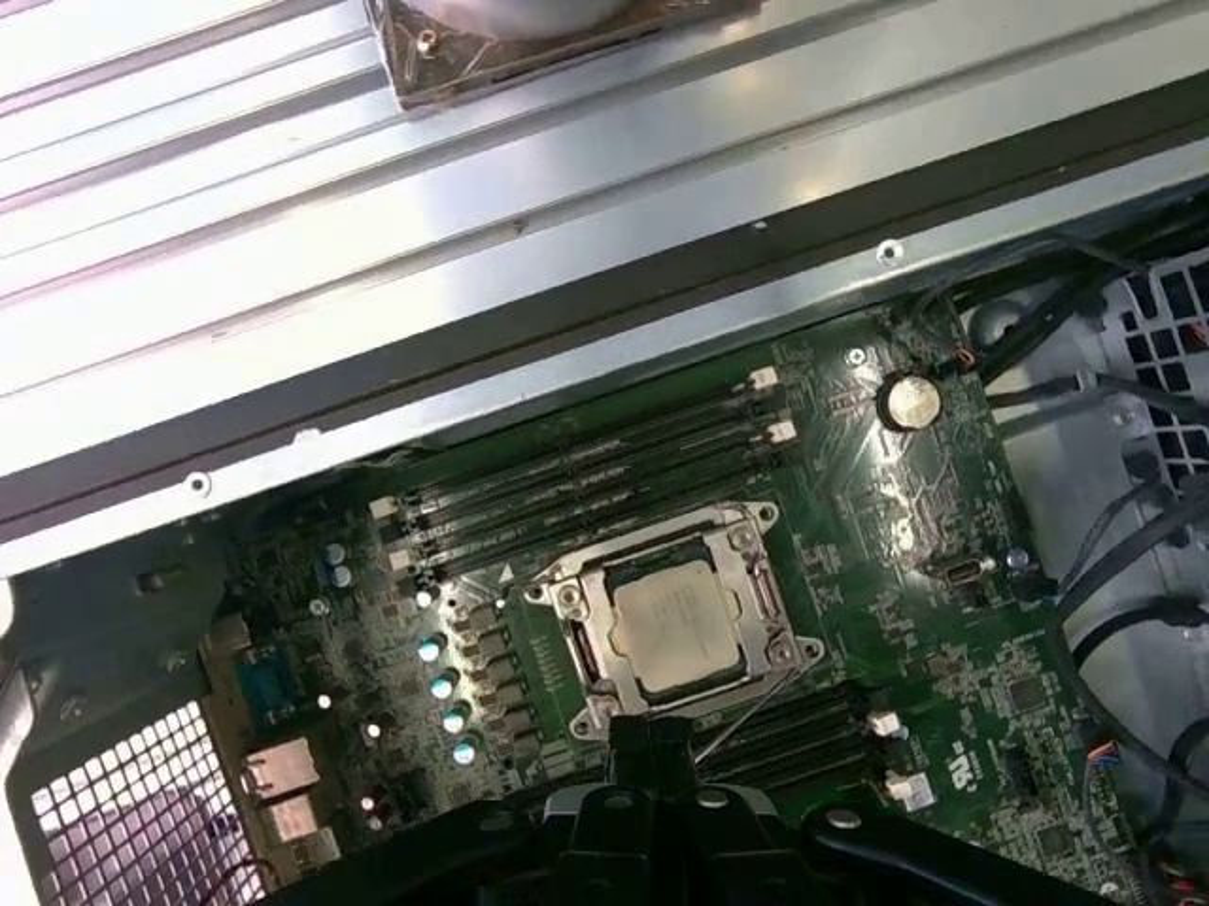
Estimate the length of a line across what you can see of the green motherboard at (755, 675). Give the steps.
Real span ≈ 27.9 cm
Edges: (318, 800), (1038, 595)
Span in the image = √((1038 - 318)² + (800 - 595)²) = 749 px
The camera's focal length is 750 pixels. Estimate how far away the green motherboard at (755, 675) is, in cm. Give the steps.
Depth = focal length × real span / span in the image = 750 × 27.9 / 749 = 27.9 cm
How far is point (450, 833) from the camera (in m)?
0.104
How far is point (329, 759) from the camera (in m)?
0.278
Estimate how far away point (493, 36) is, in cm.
30.4
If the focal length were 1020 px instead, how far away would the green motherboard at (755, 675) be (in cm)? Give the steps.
Depth = focal length × real span / span in the image = 1020 × 27.9 / 749 = 38.0 cm
